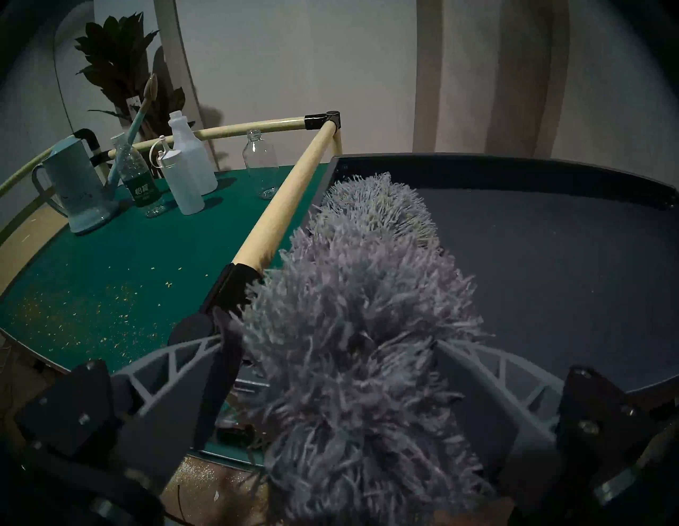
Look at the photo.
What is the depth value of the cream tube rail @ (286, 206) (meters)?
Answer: About 0.259 m from the camera.
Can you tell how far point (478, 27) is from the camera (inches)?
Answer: It's roughly 42.7 in from the lens.
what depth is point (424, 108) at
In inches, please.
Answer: Its depth is about 55.4 in.
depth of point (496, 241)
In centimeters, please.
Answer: 29.6 cm or so.
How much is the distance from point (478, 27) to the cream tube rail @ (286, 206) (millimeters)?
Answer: Approximately 1654 mm.
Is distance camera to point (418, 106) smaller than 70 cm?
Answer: no
